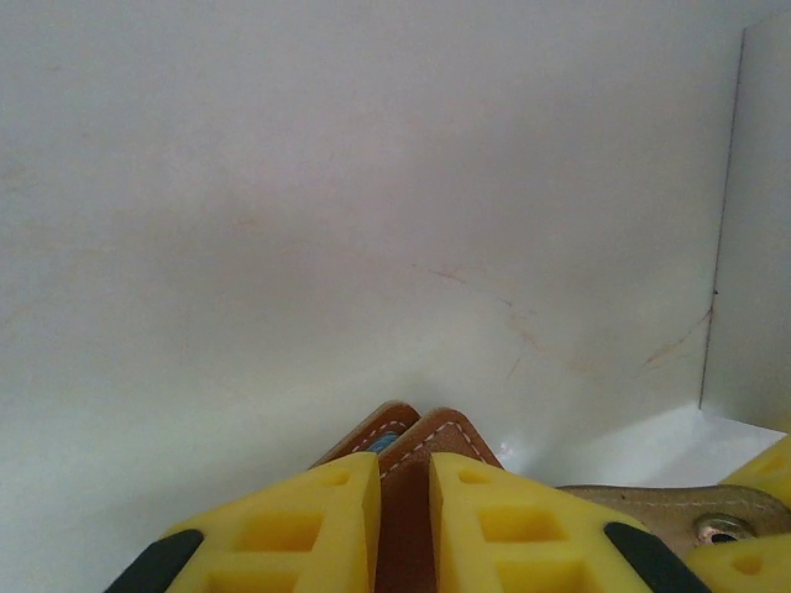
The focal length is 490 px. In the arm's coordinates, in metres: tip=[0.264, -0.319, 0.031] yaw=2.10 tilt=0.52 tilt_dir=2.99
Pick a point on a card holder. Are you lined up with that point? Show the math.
Card holder: at (427, 446)
Spot straight below the gripper: (403, 475)
Error right in the image ≈ 0.005 m
Error up in the image ≈ 0.005 m
Image right, in the arm's axes = (cos(yaw), sin(yaw)) = (cos(2.10), sin(2.10)) = (-0.505, 0.863)
Image up, in the arm's axes = (-sin(yaw), cos(yaw)) = (-0.863, -0.505)
Move = error right × image right + error up × image up = 0.005 × (-0.505, 0.863) + 0.005 × (-0.863, -0.505) = (-0.007, 0.002) m
Target = tip + move = (0.264, -0.319) + (-0.007, 0.002) = (0.257, -0.317) m
Distance to move = √((-0.007)² + 0.002²) = 0.007 m
Lined up (within 0.02 m)? 0.007 < 0.02, so yes
